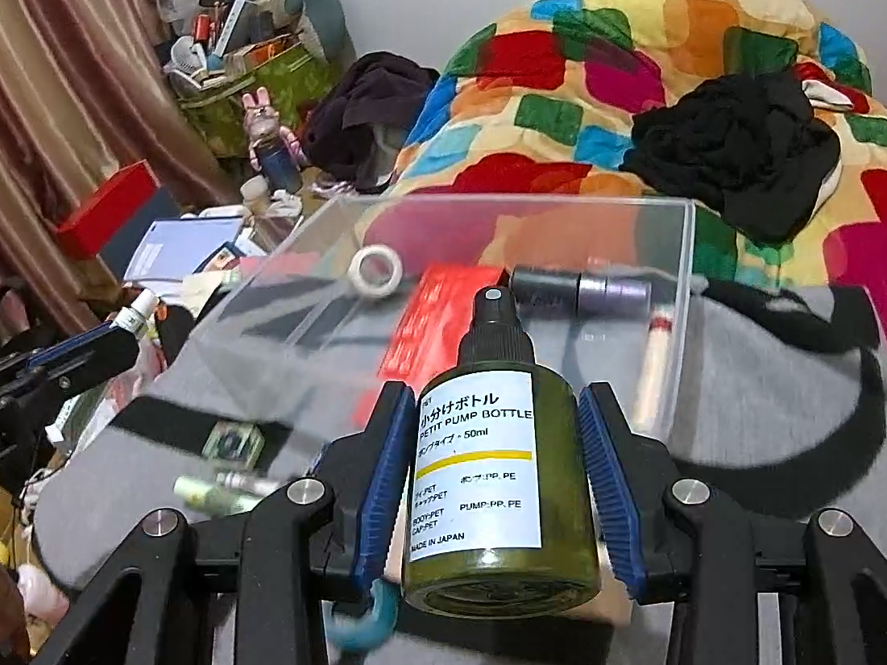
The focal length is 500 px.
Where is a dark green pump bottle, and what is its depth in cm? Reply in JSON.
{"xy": [499, 505], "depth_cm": 8.5}
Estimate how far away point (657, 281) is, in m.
0.30
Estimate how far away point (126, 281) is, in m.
0.81
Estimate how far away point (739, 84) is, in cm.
65.2
